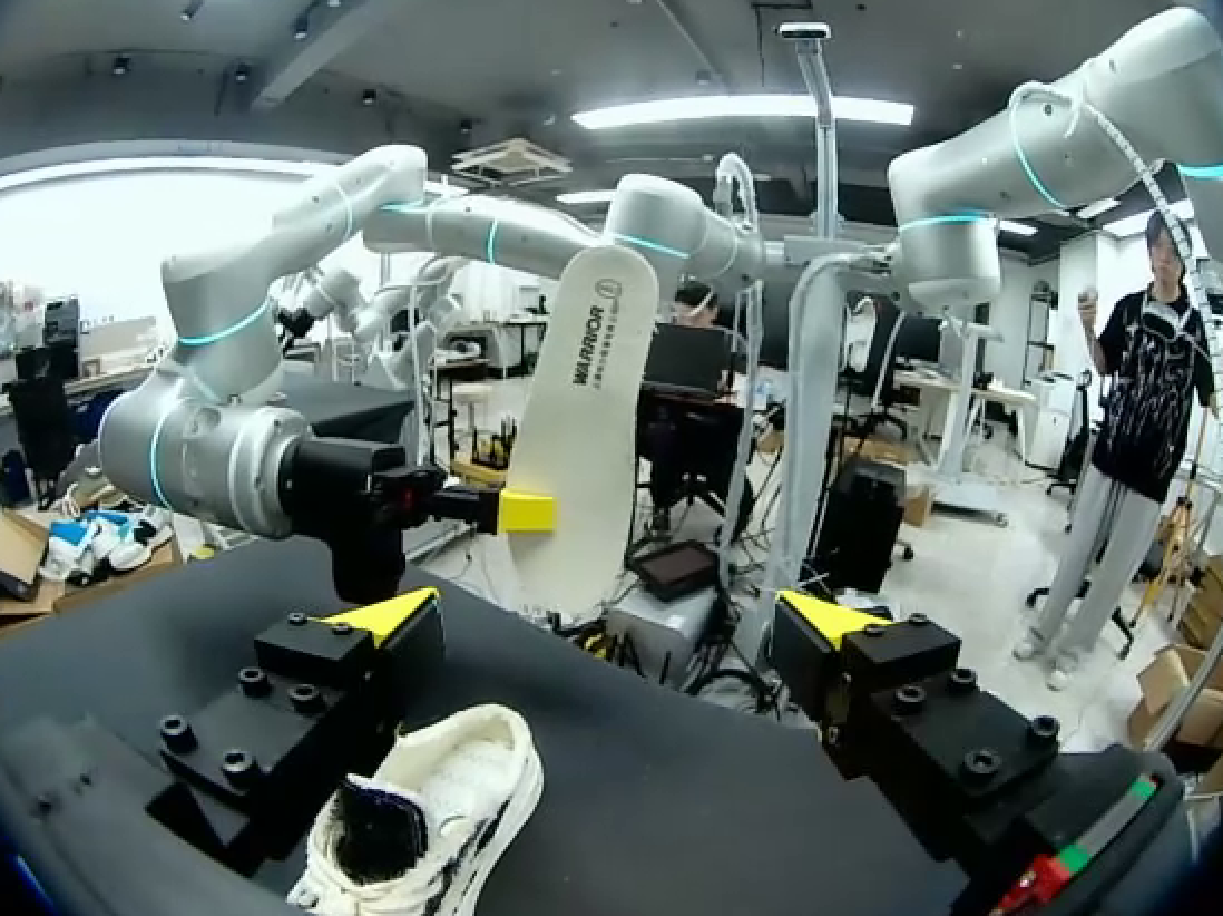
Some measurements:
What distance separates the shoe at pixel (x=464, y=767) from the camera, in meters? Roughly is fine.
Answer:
0.26 meters.
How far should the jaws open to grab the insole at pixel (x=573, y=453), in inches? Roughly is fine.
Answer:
3 inches.
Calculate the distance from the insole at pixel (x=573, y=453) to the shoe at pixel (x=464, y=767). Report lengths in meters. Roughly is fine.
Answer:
0.24 meters.
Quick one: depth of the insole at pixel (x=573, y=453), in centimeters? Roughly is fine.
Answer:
30 centimeters.
